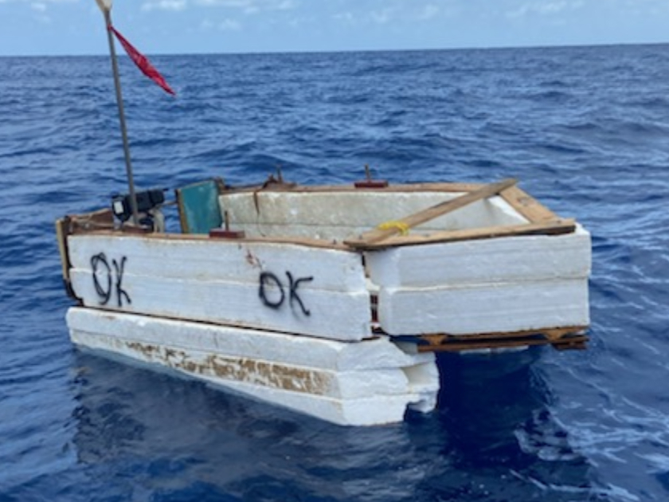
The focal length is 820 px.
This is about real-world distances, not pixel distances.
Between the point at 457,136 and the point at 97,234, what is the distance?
1800 centimetres

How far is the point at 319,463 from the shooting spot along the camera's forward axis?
23.0ft

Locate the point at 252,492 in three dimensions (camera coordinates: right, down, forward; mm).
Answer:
(-671, 1960, 6650)

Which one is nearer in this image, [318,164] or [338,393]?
[338,393]

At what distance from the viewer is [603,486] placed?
6853 millimetres

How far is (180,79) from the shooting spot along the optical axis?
190 feet

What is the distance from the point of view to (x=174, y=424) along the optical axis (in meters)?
7.80

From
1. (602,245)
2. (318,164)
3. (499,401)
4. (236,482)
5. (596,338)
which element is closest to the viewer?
(236,482)

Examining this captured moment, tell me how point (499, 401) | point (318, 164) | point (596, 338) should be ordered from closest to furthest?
point (499, 401) < point (596, 338) < point (318, 164)

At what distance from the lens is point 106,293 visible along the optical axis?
28.9ft

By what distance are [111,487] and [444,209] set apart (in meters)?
4.15

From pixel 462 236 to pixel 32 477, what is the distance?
4.25 m

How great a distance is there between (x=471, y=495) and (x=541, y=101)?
1259 inches

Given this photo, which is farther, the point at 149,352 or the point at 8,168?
the point at 8,168

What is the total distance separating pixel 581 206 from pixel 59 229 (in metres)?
10.9

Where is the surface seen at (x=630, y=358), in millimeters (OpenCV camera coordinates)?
(3329, 1218, 9510)

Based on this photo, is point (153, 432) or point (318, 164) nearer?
point (153, 432)

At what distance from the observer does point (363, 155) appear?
2256 cm

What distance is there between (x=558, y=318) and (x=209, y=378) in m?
3.44

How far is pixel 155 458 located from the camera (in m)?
7.21

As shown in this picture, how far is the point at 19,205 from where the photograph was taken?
58.7ft

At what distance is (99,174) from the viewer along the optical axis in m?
20.6

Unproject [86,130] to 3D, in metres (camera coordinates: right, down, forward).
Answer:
(-8.64, -4.21, 28.11)
